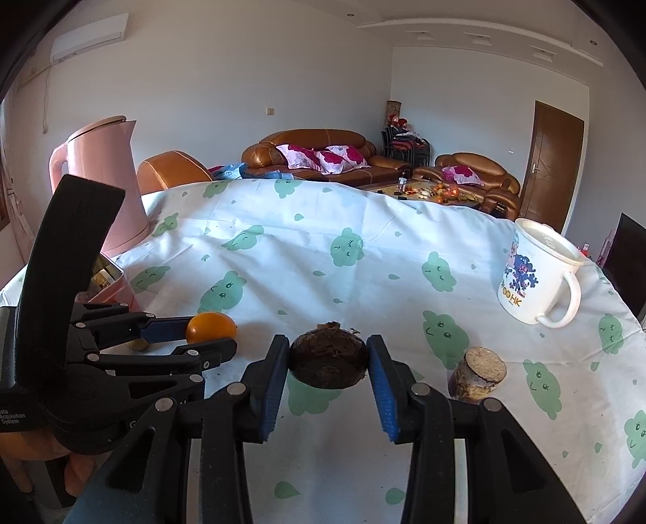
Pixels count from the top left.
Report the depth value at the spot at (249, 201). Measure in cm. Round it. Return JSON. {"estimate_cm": 36}
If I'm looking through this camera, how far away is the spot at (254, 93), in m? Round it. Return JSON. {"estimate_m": 2.12}
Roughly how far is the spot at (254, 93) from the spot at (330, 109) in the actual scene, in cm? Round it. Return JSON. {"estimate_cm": 120}
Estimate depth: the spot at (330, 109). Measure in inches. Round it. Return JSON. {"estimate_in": 114}
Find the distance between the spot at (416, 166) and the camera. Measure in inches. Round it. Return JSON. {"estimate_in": 135}
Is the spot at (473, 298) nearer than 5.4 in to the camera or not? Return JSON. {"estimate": false}
